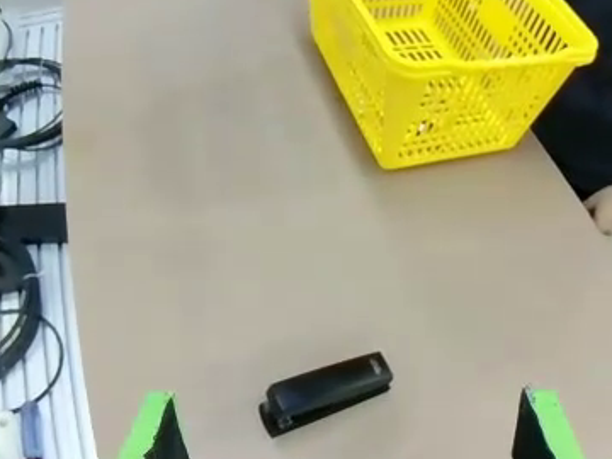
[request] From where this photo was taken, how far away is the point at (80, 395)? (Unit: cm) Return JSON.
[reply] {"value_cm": 67.3}
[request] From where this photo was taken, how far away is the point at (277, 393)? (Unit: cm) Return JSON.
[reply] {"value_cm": 50.0}
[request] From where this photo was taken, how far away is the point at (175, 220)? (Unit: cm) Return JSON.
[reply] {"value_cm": 65.4}
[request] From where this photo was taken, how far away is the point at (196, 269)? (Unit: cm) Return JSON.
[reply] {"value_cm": 62.0}
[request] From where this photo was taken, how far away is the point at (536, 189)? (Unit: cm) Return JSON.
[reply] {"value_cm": 71.8}
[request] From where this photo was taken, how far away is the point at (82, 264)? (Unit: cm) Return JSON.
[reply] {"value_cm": 61.2}
